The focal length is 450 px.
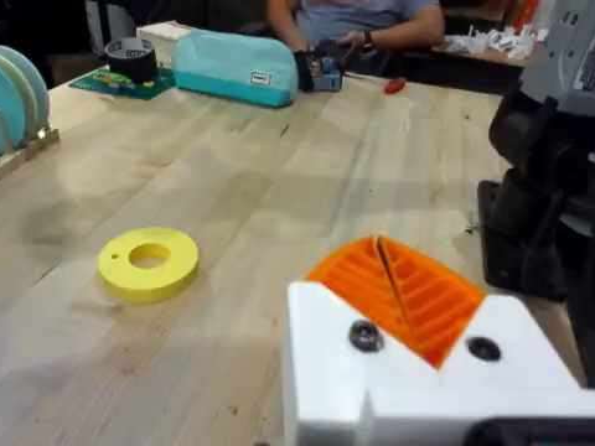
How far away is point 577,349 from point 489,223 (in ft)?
0.524

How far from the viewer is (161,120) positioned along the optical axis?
0.689m

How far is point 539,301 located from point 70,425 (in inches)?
15.85

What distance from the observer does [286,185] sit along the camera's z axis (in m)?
0.561

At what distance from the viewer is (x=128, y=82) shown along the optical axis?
75.1cm

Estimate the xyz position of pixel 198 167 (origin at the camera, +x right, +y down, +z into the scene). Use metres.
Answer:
(-0.128, -0.071, 0.577)

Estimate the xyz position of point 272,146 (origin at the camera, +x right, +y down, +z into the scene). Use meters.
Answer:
(-0.037, -0.109, 0.646)

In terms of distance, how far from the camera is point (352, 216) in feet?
1.703

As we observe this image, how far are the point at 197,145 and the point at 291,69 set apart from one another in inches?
9.04

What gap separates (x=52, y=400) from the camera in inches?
11.66

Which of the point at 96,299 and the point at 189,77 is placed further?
the point at 189,77

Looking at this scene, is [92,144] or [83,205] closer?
[83,205]

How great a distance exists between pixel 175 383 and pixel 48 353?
101 millimetres

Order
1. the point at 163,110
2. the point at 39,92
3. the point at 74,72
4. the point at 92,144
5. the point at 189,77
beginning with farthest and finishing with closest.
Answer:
1. the point at 74,72
2. the point at 189,77
3. the point at 163,110
4. the point at 92,144
5. the point at 39,92

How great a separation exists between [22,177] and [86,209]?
0.114 meters

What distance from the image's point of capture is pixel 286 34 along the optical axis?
150.2cm

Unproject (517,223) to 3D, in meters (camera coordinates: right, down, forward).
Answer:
(0.223, 0.001, 0.475)

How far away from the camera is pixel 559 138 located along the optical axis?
40.0 centimetres

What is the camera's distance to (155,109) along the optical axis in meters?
0.725

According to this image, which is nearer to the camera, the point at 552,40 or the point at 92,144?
the point at 552,40

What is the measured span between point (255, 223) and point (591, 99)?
317mm

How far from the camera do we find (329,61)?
2.821 ft

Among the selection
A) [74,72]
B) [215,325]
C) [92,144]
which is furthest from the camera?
[74,72]
